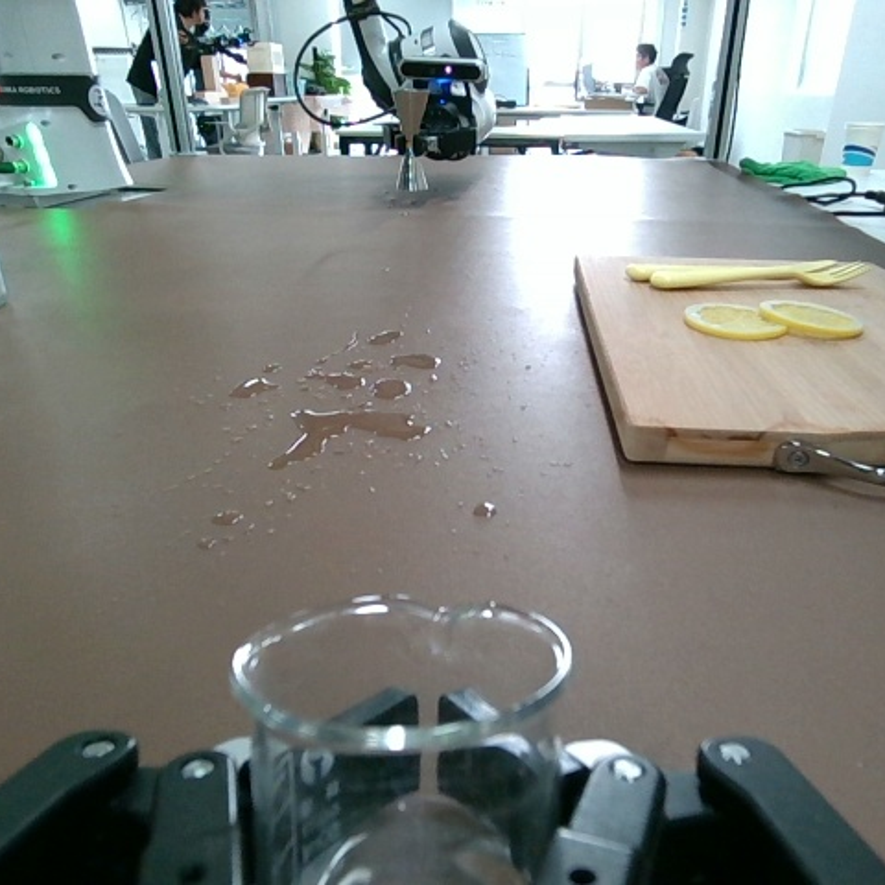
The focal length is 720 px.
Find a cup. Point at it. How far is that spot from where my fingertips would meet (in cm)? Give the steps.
Where the fingertips would meet: at (437, 705), depth: about 16.4 cm
Cup: at (408, 747), depth: about 9.3 cm
Ahead = object depth - fingertip depth = 9.3 - 16.4 = -7.1 cm
Right of the fingertips: about 0.1 cm
Down from the fingertips: about -2.0 cm
Straight-line distance = sqrt(ahead^2 + right^2 + down^2) = sqrt((-7.1)^2 + 0.1^2 + (-2.0)^2) = 7.4 cm
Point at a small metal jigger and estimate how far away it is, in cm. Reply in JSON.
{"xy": [412, 100], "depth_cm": 84.7}
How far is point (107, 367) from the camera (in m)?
0.39
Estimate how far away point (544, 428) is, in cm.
32.8
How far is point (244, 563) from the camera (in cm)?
23.4
